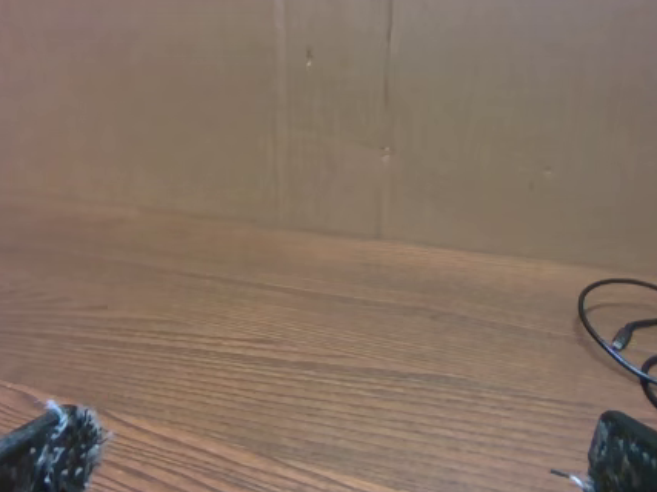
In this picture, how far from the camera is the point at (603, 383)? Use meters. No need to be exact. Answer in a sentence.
Looking through the camera, the point at (603, 383) is about 0.39 meters away.

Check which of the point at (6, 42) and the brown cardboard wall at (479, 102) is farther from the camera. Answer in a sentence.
Of the point at (6, 42) and the brown cardboard wall at (479, 102), the one farther from the camera is the point at (6, 42).

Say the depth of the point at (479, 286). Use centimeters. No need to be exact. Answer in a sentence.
Along the camera's viewing axis, the point at (479, 286) is 53 centimeters out.

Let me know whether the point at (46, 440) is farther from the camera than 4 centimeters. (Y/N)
Y.

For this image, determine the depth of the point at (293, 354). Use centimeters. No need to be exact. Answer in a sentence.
From the lens, the point at (293, 354) is about 43 centimeters away.

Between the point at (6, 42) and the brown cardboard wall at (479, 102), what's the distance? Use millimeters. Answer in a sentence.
The estimated distance from the brown cardboard wall at (479, 102) to the point at (6, 42) is 692 millimeters.

